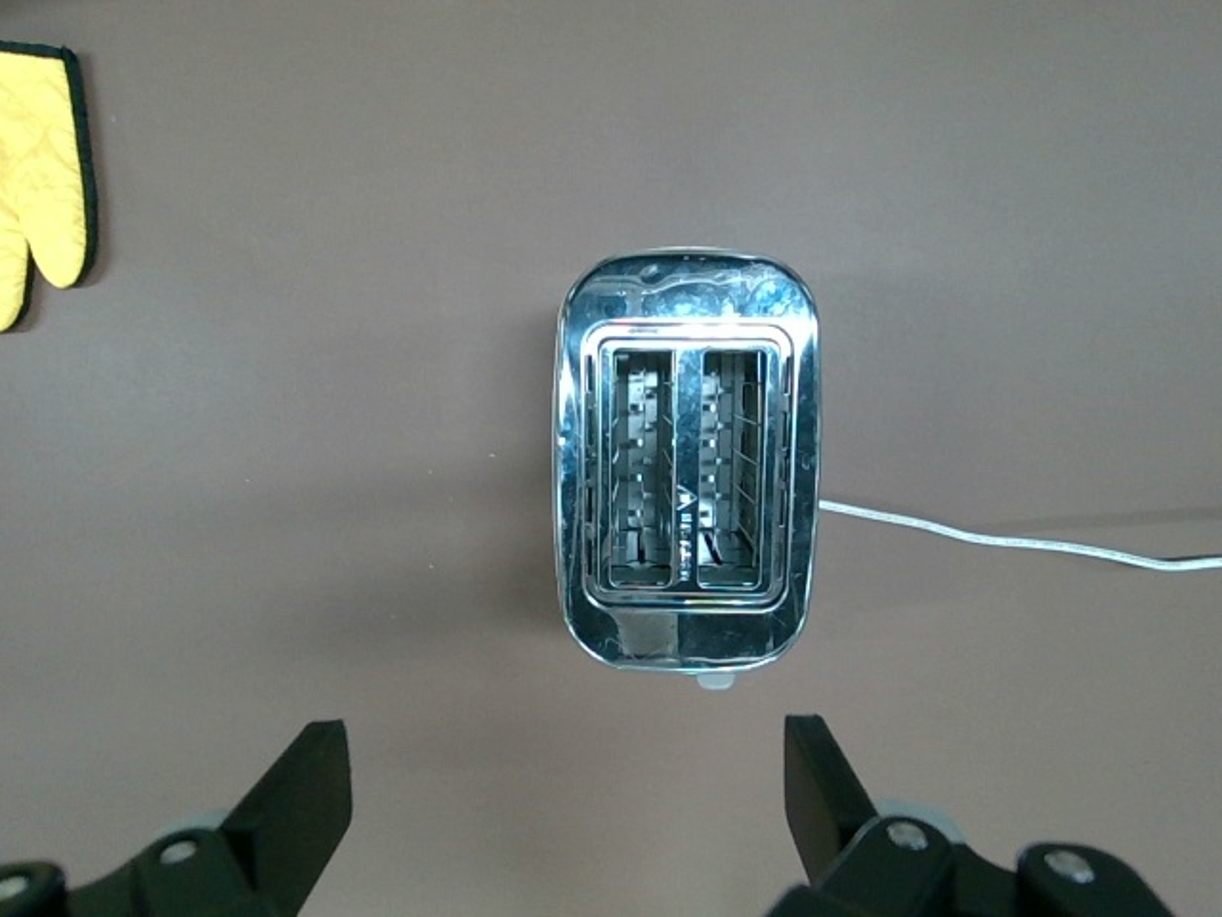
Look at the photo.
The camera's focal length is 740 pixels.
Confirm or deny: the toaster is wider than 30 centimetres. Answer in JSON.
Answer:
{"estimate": false}
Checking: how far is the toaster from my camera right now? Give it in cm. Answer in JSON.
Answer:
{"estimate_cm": 41.8}
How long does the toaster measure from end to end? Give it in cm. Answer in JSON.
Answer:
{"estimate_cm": 24.5}
